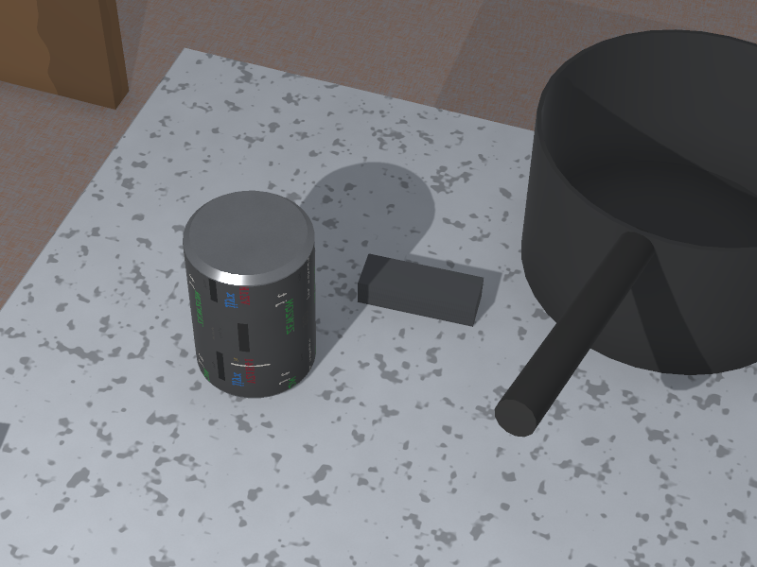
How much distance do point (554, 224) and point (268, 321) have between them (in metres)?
0.185

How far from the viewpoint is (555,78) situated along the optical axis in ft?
2.738

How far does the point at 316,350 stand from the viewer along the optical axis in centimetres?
82.9

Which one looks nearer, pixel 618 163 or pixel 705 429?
pixel 705 429

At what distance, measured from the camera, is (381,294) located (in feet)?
2.772

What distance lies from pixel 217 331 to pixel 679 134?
1.218 feet

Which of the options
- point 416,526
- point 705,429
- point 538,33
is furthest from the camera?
point 538,33

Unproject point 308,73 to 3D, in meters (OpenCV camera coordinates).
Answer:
(-0.129, -0.385, 2.430)

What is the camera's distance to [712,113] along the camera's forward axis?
908 mm

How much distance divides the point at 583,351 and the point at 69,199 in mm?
1655

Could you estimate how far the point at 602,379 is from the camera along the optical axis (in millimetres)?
820

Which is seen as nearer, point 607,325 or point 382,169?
point 607,325

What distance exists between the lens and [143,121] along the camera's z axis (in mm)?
968

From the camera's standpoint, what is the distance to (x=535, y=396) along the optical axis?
2.070 feet

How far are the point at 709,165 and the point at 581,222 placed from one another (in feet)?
0.685

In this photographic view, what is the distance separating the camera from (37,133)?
230.2 centimetres

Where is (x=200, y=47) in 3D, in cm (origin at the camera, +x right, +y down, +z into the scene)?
(-33.2, -43.9, 247.1)

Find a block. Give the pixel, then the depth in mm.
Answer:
(420, 289), 840 mm
